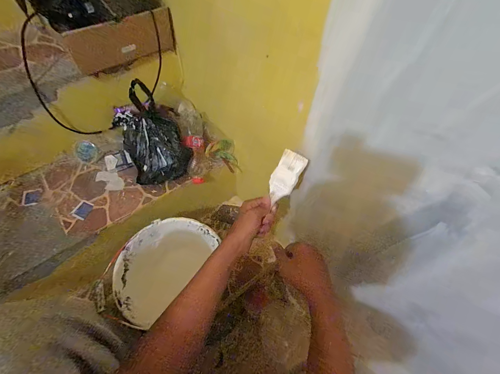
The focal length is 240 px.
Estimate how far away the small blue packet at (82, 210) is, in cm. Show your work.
Edges: (88, 202), (76, 218)
Actual size ~ 5.4 cm
Apparent size = sqrt((88 - 76)**2 + (218 - 202)**2) = 20 px
Depth = focal length * actual size / apparent size = 240 * 5.4 / 20 = 64.8 cm
